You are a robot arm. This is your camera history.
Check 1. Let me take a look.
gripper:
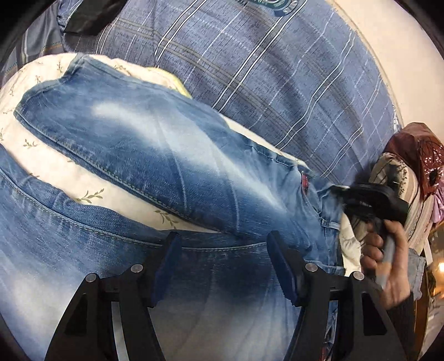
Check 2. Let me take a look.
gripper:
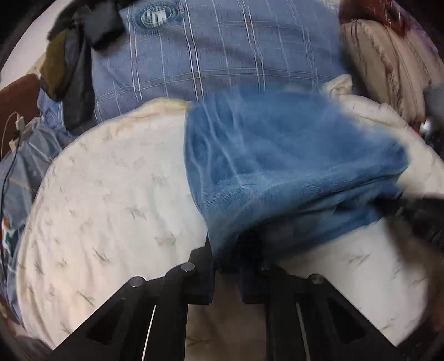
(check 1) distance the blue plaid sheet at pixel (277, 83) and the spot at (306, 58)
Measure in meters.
The real-world distance between the blue plaid sheet at pixel (277, 83) and the spot at (306, 58) is approximately 0.072 m.
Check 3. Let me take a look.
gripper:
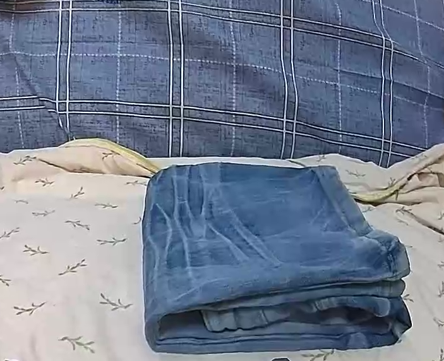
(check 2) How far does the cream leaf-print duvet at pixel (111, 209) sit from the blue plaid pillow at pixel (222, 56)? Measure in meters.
Going straight from the blue plaid pillow at pixel (222, 56) to the cream leaf-print duvet at pixel (111, 209) covers 0.399 m.
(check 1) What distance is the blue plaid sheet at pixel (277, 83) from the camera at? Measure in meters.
From the lens, the blue plaid sheet at pixel (277, 83) is about 0.219 m away.
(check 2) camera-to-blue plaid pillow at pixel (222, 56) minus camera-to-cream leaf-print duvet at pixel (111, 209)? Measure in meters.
The extra depth of the blue plaid pillow at pixel (222, 56) over the cream leaf-print duvet at pixel (111, 209) is 0.166 m.
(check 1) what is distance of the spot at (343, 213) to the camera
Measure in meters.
The spot at (343, 213) appears at a camera distance of 0.267 m.
